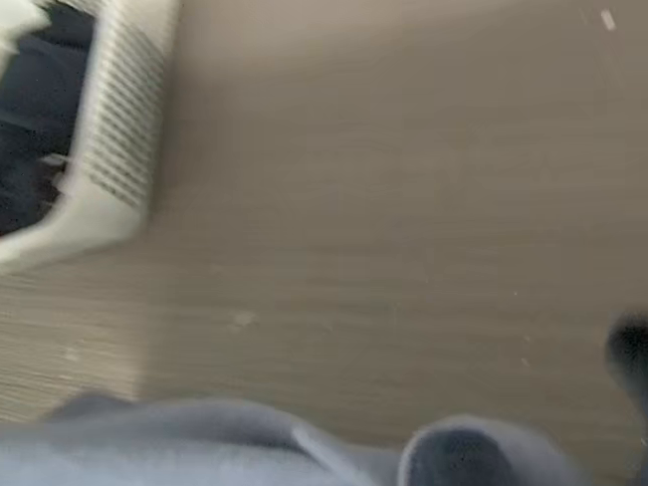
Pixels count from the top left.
| the spot at [78, 2] camera range | 81.1 cm |
| camera depth of the spot at [206, 120] | 69.3 cm |
| farthest of the spot at [247, 11] and the spot at [513, 171] | the spot at [247, 11] |
| the spot at [408, 224] distance from viewpoint | 51.1 cm |
| camera depth of the spot at [582, 292] | 41.8 cm |
| measured depth of the spot at [562, 391] | 41.2 cm |
